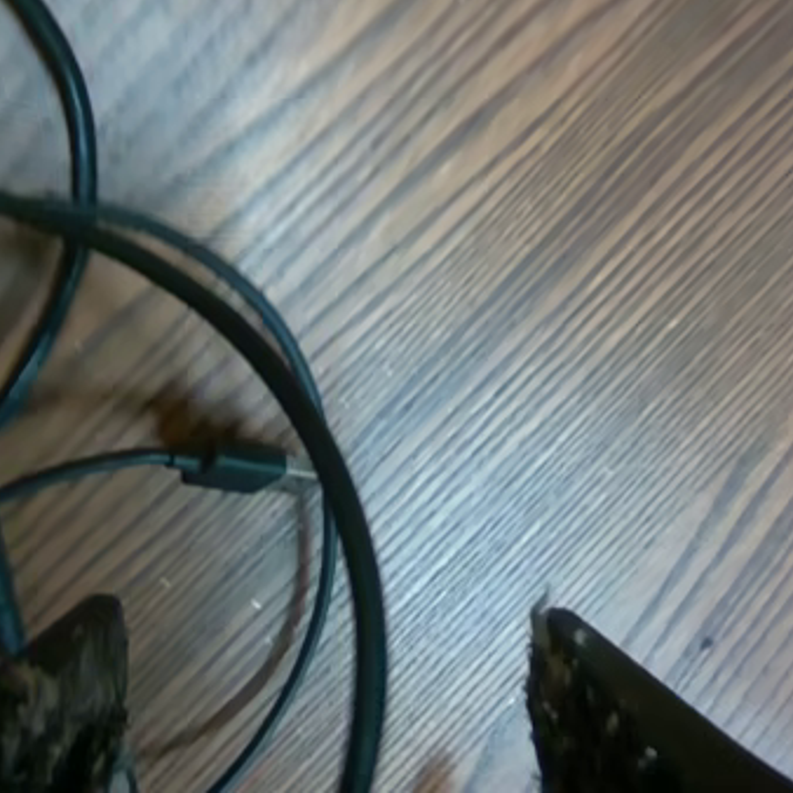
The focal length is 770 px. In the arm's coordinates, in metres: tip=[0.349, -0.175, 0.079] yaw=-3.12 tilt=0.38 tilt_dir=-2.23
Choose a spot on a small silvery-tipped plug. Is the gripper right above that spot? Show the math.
Small silvery-tipped plug: pixel (256, 470)
Spot straight below the gripper: (250, 464)
Offset right in the image ≈ 0.001 m
Offset up in the image ≈ -0.002 m
Image right, in the arm's axes = (cos(yaw), sin(yaw)) = (cos(-3.12), sin(-3.12)) = (-1.000, -0.022)
Image up, in the arm's axes = (-sin(yaw), cos(yaw)) = (0.022, -1.000)
Move = offset right × image right + offset up × image up = 0.001 × (-1.000, -0.022) + (-0.002) × (0.022, -1.000) = (-0.001, 0.002) m
New position = tip + move = (0.349, -0.175) + (-0.001, 0.002) = (0.348, -0.173) m
Length of the move = √((-0.001)² + 0.002²) = 0.002 m
Lined up (within 0.02 m)? 0.002 < 0.02, so yes
